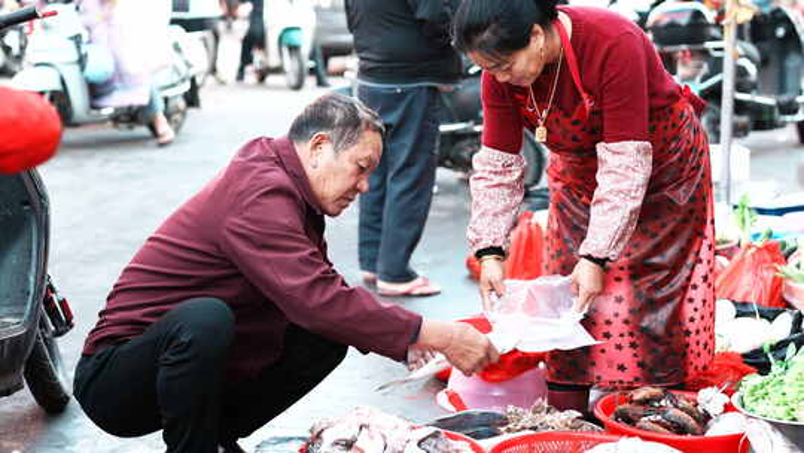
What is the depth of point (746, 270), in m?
4.92
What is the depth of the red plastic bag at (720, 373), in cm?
408.2
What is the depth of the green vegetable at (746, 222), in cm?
550.8
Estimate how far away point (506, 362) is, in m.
4.10
